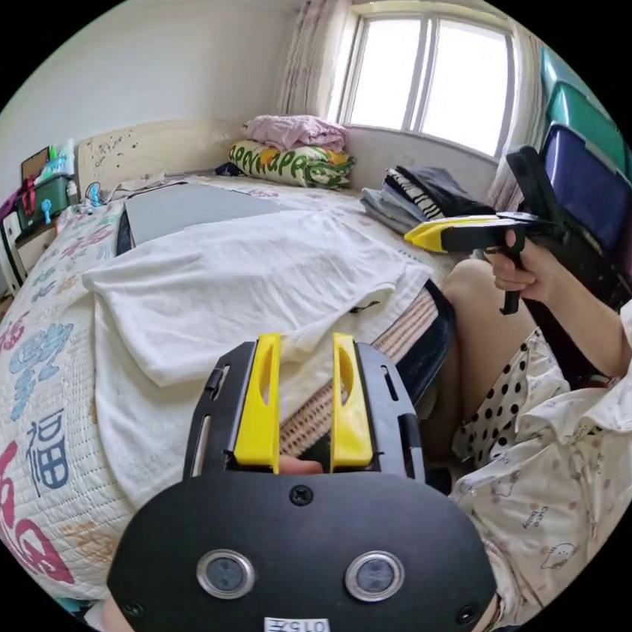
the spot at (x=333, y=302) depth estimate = 33.7 cm
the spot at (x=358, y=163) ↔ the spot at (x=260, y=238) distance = 212.8 cm
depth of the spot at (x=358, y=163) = 188.1 cm
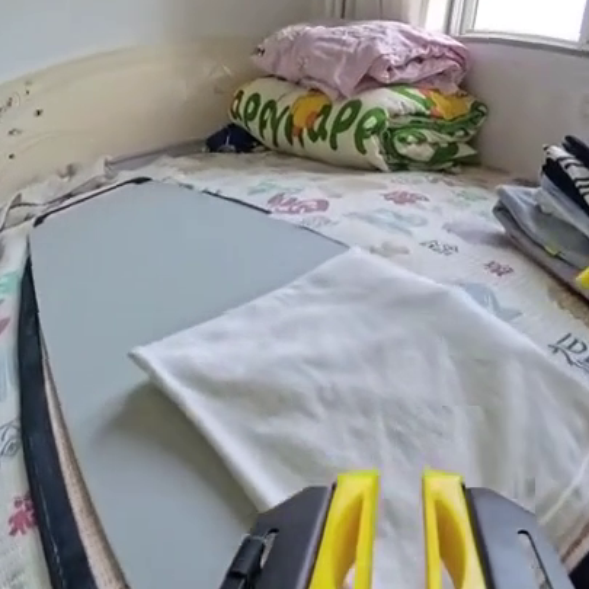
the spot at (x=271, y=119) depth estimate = 230.5 cm
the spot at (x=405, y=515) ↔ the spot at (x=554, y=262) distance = 74.9 cm
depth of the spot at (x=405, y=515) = 30.4 cm
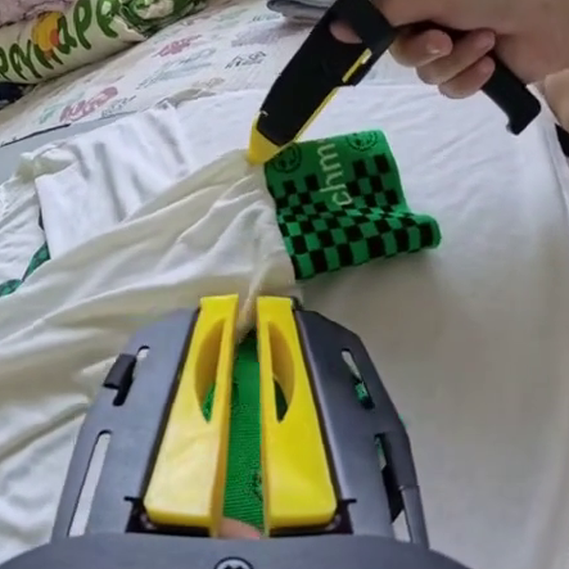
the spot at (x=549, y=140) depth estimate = 31.7 cm
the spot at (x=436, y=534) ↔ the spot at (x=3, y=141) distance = 159.1 cm
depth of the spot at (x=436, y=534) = 16.2 cm
